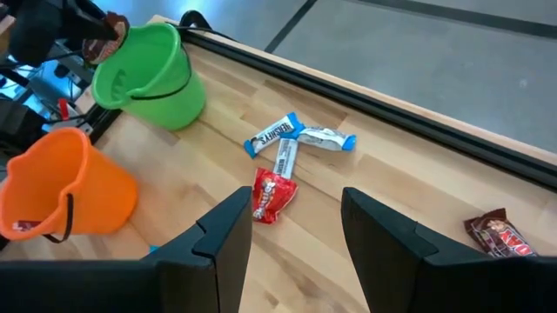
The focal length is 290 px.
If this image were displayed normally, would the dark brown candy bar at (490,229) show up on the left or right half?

right

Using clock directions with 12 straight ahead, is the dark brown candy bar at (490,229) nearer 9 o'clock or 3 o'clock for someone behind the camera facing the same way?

3 o'clock

